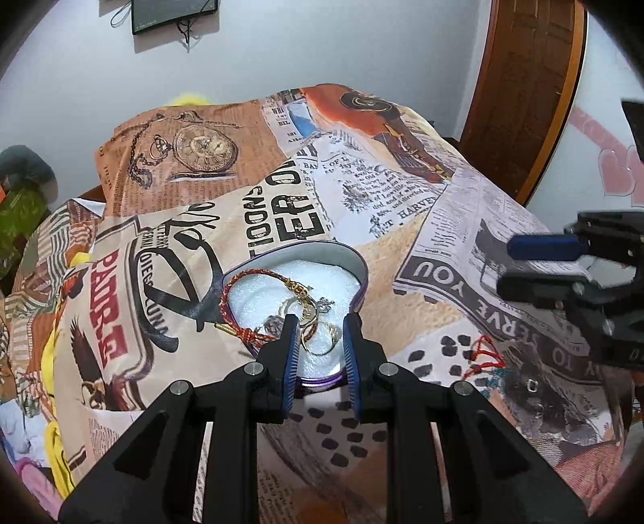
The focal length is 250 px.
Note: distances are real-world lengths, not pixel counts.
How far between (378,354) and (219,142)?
0.48 m

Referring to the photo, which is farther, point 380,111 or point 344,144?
point 380,111

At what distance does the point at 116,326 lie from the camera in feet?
0.45

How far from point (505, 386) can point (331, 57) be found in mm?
1509

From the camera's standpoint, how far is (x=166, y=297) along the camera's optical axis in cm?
16.7

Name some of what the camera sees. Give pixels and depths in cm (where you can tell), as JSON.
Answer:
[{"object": "red braided bracelet", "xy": [242, 282]}, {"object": "red thread bracelet", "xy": [483, 356]}, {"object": "cloth", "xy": [403, 193], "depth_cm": 24.9}, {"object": "wooden door", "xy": [527, 80]}, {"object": "purple heart-shaped tin", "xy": [358, 278], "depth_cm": 17.2}, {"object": "small silver ring", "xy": [532, 385]}]

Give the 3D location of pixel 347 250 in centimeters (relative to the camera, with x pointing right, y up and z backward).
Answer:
(1.8, 0.7, -18.0)

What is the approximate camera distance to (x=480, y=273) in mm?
176

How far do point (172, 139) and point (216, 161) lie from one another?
103 millimetres

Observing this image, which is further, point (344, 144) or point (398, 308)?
point (344, 144)

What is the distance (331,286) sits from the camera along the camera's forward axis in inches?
6.73

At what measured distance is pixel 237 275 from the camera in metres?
0.16

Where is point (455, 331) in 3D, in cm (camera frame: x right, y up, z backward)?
(8.4, -4.5, -13.6)

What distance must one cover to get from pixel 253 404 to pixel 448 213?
226 mm

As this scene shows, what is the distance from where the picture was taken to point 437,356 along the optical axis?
0.415 feet

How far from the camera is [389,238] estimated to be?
219 millimetres

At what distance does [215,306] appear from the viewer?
179 millimetres

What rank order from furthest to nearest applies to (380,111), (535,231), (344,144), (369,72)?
(369,72), (380,111), (344,144), (535,231)
